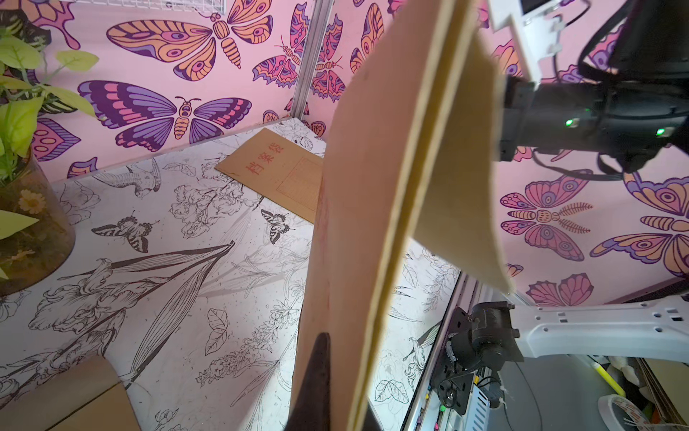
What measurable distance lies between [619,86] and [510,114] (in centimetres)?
8.1

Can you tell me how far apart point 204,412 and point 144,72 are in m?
0.561

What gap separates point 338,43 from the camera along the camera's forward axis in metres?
0.712

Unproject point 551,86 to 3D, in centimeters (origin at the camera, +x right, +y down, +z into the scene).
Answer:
(19.9, -10.6, 22.0)

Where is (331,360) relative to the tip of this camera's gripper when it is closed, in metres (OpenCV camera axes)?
(-0.001, -0.004, -0.015)

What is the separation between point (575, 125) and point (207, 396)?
0.517 meters

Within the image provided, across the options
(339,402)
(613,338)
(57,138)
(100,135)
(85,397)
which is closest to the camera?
(339,402)

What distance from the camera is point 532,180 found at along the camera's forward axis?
562mm

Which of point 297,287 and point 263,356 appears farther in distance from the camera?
point 297,287

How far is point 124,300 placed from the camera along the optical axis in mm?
373

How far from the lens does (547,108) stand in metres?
0.216

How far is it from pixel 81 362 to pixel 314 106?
80.7 cm

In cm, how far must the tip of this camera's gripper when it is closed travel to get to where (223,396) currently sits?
35.5

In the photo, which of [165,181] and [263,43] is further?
[263,43]

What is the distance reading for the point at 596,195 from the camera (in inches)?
20.01

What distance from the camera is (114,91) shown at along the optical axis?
45.0cm

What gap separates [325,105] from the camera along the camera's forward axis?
2.722ft

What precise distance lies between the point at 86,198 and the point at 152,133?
183 mm

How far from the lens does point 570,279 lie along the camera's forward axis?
604 millimetres

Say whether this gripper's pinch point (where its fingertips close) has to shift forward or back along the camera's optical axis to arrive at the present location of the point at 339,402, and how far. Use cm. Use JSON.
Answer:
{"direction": "back", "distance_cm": 3.2}

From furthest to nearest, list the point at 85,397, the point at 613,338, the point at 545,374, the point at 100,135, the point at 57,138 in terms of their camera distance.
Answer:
1. the point at 545,374
2. the point at 100,135
3. the point at 57,138
4. the point at 613,338
5. the point at 85,397

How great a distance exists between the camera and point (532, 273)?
64.9cm

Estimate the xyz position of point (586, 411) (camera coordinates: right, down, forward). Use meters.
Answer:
(0.555, 0.409, 0.530)

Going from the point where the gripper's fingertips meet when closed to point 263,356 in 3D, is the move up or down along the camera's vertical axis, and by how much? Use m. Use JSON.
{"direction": "down", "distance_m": 0.169}

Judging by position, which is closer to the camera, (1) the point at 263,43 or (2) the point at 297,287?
(2) the point at 297,287

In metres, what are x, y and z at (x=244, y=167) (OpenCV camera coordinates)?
(-0.228, -0.107, 0.628)

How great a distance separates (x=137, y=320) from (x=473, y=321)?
55.7 cm
